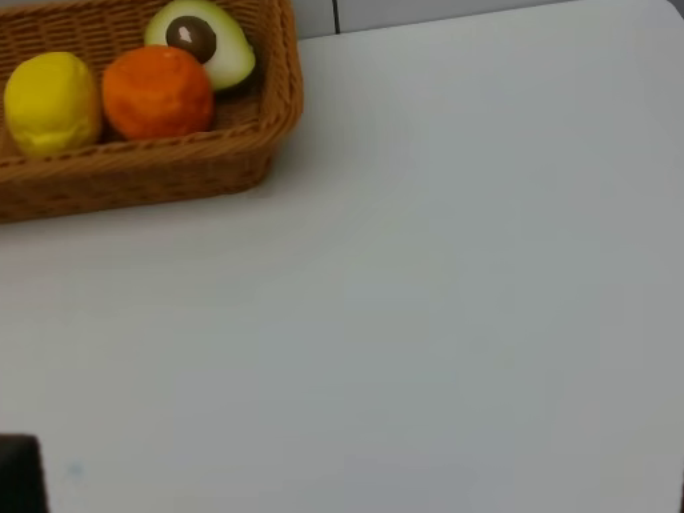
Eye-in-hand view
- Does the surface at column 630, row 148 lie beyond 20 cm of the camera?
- yes
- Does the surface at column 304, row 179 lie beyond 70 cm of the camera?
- no
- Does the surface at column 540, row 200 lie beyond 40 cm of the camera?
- yes
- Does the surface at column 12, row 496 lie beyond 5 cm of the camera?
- yes
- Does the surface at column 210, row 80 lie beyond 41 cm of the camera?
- yes
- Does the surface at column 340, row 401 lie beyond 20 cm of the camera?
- yes
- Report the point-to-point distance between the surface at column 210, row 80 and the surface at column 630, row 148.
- approximately 29.1 cm
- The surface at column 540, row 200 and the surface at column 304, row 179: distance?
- approximately 15.9 cm
